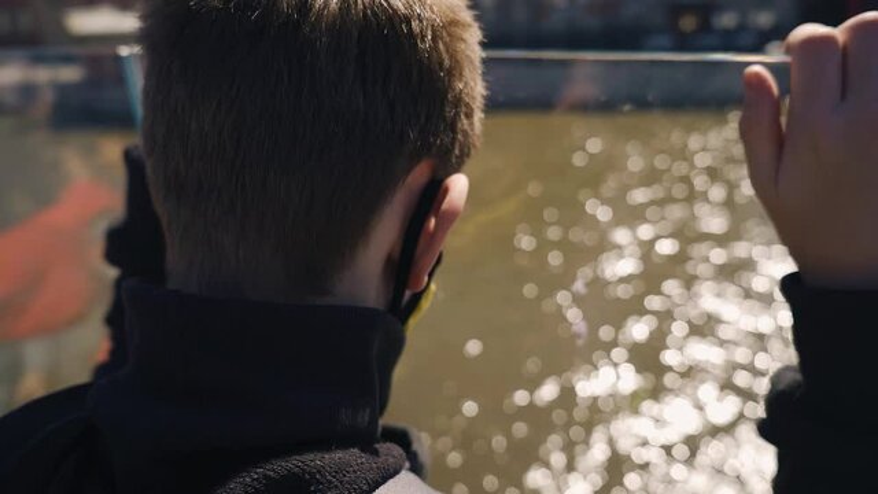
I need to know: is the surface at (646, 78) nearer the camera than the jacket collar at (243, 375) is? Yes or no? No.
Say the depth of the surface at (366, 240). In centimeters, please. ~79.3 centimeters.
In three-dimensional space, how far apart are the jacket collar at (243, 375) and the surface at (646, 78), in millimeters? ~376 millimeters.
